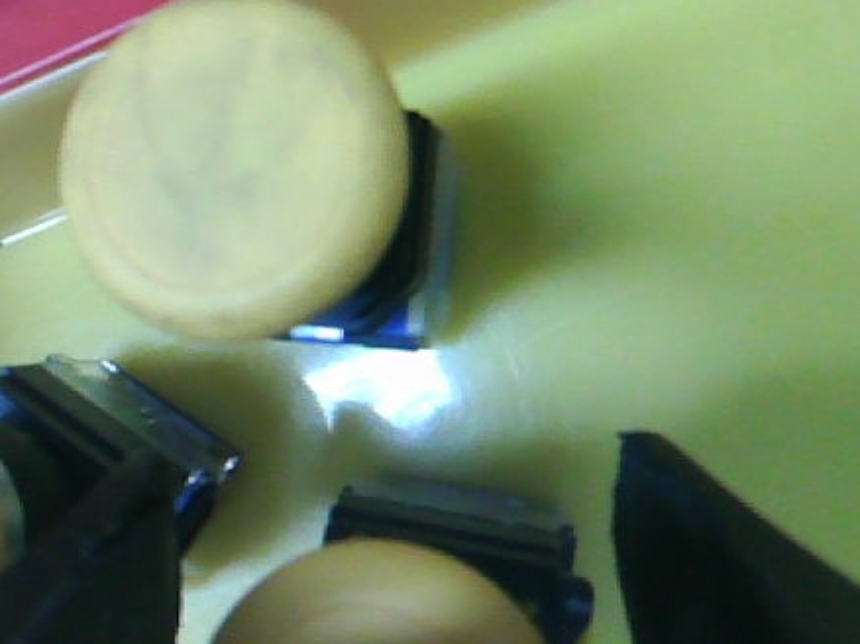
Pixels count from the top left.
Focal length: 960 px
**Not the length, the width: how wide is the yellow cap located at column 238, row 140?
[A] 37 mm
[B] 75 mm
[C] 18 mm**
[A] 37 mm

**If I drew a straight line from the yellow cap located at column 238, row 140 to the yellow tray located at column 709, row 40, how long would it be?
[A] 202 mm
[B] 106 mm**
[B] 106 mm

